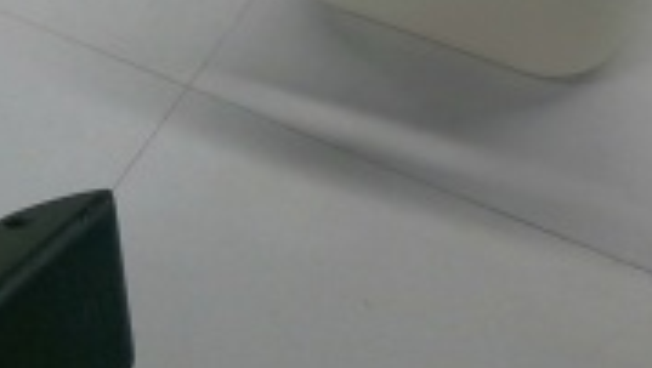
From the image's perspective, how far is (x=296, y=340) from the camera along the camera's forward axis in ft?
0.562

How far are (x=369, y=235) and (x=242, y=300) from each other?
31mm

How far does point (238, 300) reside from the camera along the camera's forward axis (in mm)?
178

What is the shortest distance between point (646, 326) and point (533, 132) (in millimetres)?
52

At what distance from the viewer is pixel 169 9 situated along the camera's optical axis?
0.719 ft

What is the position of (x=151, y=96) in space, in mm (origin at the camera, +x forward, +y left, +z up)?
(207, 43, 22)

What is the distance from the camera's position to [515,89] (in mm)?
189

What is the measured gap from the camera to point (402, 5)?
18.7 centimetres

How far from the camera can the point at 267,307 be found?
0.576ft

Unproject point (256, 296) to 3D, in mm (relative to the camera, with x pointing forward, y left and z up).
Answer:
(177, 14, -25)

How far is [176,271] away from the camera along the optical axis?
18.3 cm

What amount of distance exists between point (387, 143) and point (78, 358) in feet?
0.384

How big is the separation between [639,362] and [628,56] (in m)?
0.076

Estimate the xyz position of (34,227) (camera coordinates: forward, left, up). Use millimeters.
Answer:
(82, 28, -4)

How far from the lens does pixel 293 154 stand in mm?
192

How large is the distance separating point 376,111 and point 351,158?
14 millimetres

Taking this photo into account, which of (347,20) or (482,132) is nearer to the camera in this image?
(482,132)

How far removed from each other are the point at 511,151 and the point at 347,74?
4.6 cm

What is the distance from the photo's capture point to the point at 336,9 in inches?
8.24
